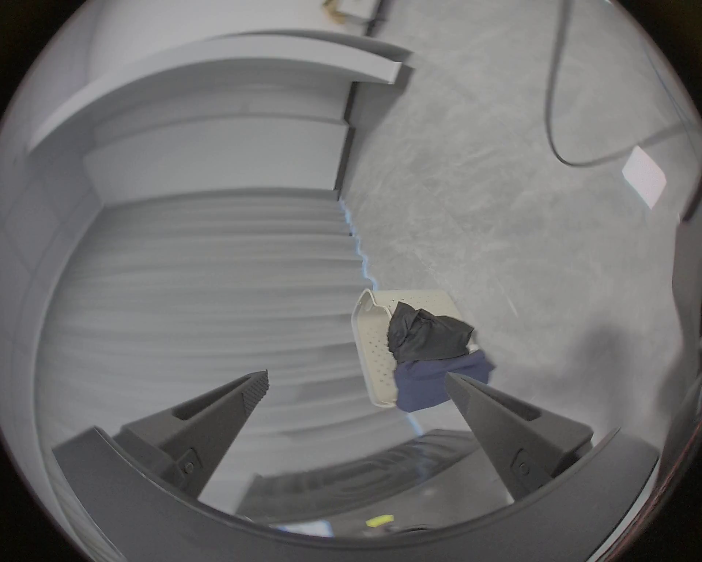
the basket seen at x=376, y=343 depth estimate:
760 millimeters
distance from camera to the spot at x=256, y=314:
1000 millimeters
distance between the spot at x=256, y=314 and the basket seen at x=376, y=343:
688 millimeters
